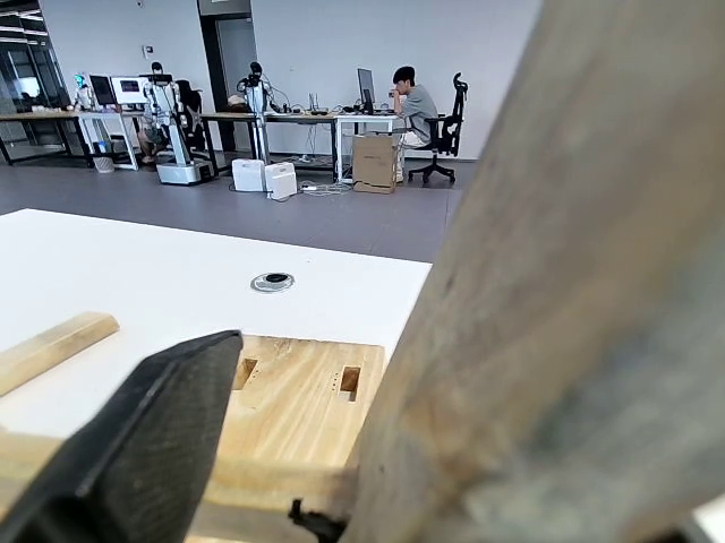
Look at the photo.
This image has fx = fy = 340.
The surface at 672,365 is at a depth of 50 mm.
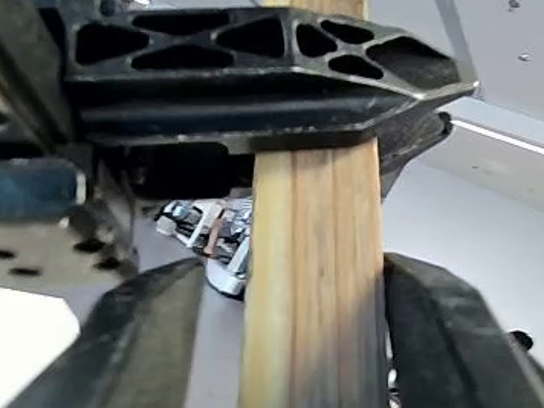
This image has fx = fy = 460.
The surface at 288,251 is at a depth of 97 mm.
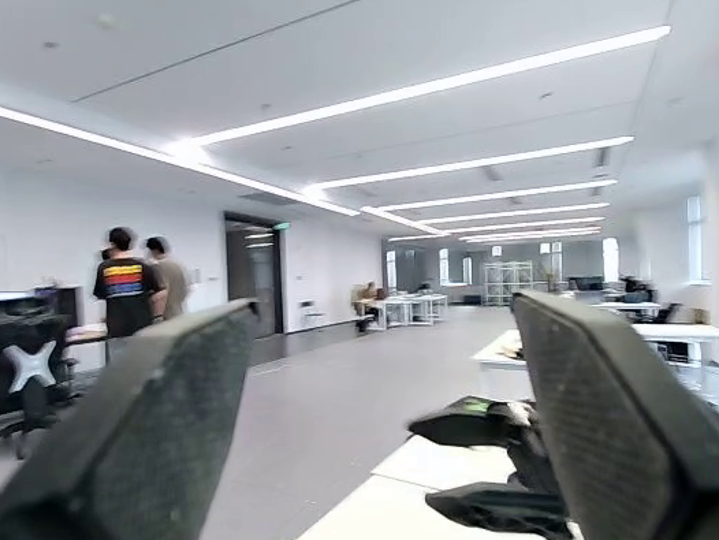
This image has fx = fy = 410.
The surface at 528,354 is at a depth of 90 mm.
